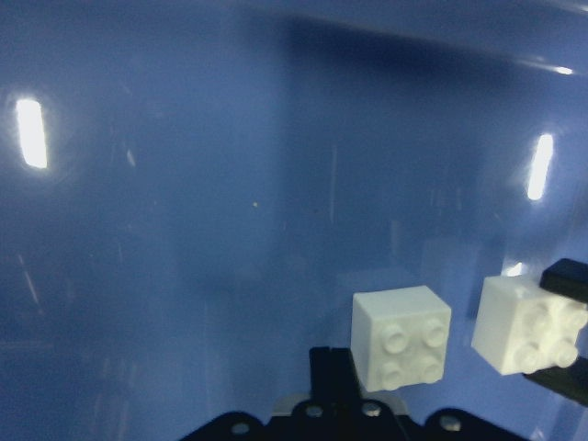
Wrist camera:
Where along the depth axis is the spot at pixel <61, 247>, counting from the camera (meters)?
Looks like 0.136 meters.

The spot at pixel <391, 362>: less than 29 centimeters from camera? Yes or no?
Yes

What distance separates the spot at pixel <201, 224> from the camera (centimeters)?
Maybe 14.5 centimeters.

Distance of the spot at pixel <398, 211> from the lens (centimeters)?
The spot at pixel <398, 211> sits about 16.3 centimeters away.

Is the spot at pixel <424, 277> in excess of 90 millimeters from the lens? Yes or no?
Yes

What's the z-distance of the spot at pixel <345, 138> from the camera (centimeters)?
14.8 centimeters or so.

